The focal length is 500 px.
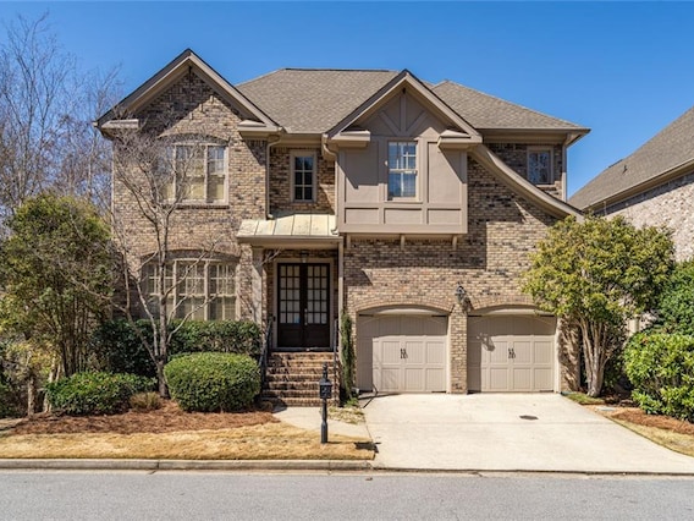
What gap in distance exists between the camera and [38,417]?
1040 centimetres

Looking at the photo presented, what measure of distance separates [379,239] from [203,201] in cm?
499

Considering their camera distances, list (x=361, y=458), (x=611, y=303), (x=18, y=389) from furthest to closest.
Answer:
(x=18, y=389), (x=611, y=303), (x=361, y=458)

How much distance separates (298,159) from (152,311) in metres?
5.89

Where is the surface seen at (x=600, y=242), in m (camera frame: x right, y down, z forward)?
(6.19, -0.43, 11.94)

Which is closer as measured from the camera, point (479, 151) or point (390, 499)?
point (390, 499)

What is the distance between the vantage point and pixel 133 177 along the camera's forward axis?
13412mm

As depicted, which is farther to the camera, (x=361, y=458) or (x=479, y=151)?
(x=479, y=151)

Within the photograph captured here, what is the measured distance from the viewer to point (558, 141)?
50.3ft

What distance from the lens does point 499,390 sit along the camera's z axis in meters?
13.4

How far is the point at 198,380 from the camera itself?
35.1 feet

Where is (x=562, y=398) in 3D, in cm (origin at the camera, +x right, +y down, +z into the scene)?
(560, 357, 1274)

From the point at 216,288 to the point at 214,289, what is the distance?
77 millimetres

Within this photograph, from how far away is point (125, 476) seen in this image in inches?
294

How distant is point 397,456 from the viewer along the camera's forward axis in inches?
324

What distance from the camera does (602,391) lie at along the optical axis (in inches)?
515

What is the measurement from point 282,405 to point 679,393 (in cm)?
848

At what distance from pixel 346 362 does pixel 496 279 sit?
466cm

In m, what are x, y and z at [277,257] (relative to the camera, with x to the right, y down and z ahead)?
(-1.97, -0.09, 14.27)

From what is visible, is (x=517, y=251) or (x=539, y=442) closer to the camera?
(x=539, y=442)

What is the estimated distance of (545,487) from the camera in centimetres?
707

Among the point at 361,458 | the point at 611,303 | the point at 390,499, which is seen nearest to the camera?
the point at 390,499

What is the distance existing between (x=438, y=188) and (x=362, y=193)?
204cm
